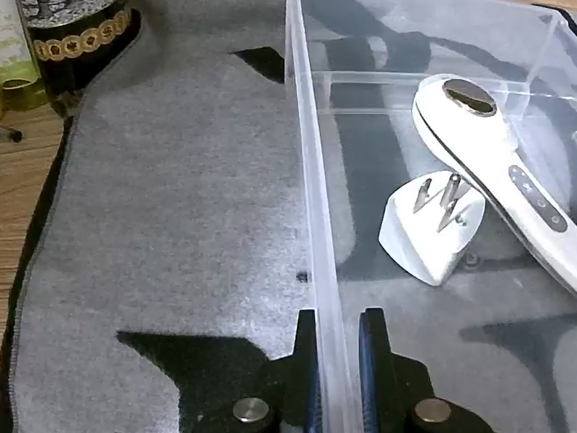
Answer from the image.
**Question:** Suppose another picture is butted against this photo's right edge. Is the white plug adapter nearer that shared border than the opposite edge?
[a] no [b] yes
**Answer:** [b] yes

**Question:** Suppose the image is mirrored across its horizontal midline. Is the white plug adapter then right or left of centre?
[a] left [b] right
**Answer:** [b] right

